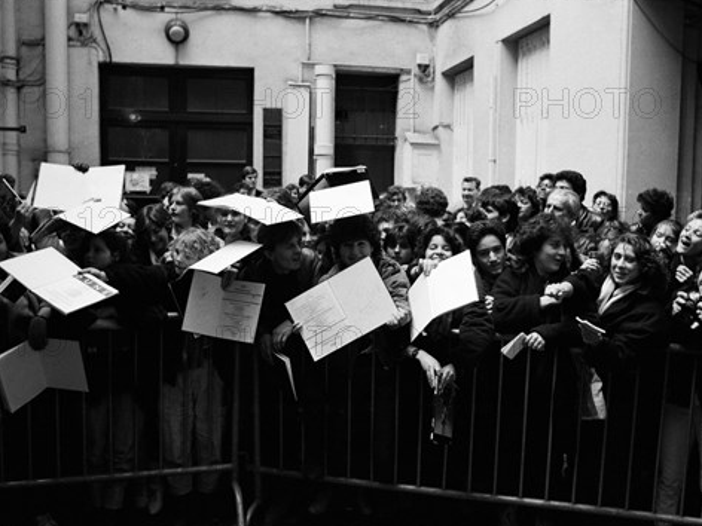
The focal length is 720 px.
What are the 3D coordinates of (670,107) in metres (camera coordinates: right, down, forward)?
(3.08, -1.50, 6.90)

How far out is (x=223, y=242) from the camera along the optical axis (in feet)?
14.7

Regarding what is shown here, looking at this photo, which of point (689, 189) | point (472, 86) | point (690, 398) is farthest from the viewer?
point (472, 86)

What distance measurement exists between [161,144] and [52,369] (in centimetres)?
905

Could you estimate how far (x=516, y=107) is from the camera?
940cm

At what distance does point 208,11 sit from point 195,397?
918 cm

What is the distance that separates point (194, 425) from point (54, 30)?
9.06 metres

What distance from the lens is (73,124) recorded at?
452 inches

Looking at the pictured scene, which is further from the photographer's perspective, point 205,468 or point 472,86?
point 472,86

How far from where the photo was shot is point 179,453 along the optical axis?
3.94 metres

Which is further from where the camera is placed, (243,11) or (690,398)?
(243,11)

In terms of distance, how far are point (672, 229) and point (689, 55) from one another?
3397mm

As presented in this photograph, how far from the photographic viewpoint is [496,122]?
957cm

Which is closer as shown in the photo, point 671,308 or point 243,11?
point 671,308

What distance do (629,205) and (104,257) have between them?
16.5 ft

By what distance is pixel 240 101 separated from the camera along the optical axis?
482 inches

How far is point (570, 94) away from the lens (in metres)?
7.61

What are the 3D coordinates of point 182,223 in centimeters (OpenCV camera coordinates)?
(-118, -27, 504)

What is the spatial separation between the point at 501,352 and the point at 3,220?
2.68 metres

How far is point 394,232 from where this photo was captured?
16.6 ft

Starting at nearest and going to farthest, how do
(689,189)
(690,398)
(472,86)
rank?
(690,398) → (689,189) → (472,86)

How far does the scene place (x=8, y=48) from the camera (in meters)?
10.8

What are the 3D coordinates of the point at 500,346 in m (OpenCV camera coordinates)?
(0.74, 0.42, 3.56)
